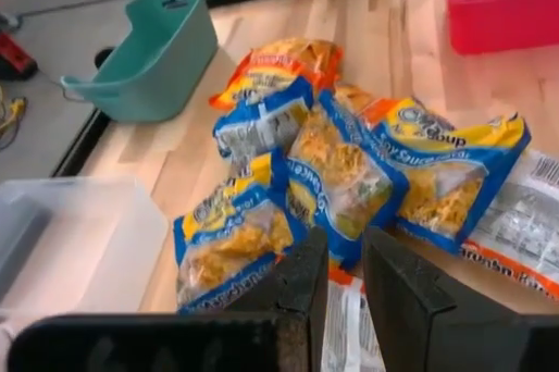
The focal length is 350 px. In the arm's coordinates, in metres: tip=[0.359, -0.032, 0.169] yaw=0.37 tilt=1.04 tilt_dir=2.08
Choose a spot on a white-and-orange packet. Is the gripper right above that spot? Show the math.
White-and-orange packet: pixel (345, 329)
Spot straight below the gripper: (387, 361)
Offset right in the picture ≈ -0.023 m
Offset up in the picture ≈ 0.012 m
Picture right, in the arm's axes = (cos(yaw), sin(yaw)) = (cos(0.37), sin(0.37)) = (0.932, 0.362)
Picture up, in the arm's axes = (-sin(yaw), cos(yaw)) = (-0.362, 0.932)
Move = offset right × picture right + offset up × picture up = -0.023 × (0.932, 0.362) + 0.012 × (-0.362, 0.932) = (-0.026, 0.003) m
Goal = tip + move = (0.359, -0.032) + (-0.026, 0.003) = (0.333, -0.029) m
Length of the move = √((-0.026)² + 0.003²) = 0.026 m
Lined up (within 0.02 m)? 0.026 ≥ 0.02, so no
